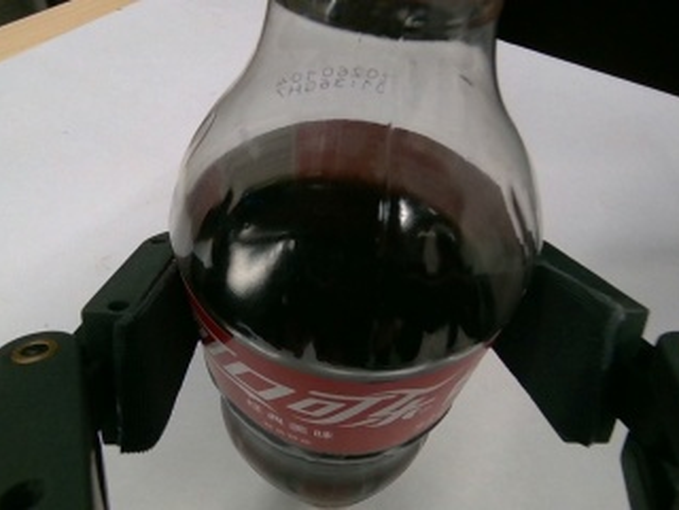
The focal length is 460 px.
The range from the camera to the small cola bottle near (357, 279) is 0.07 m.
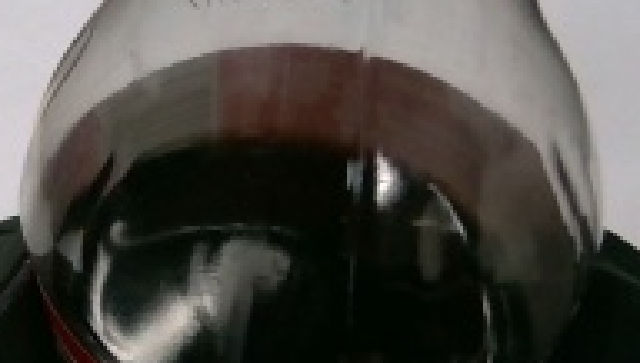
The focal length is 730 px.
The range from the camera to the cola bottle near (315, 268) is 0.07 m.
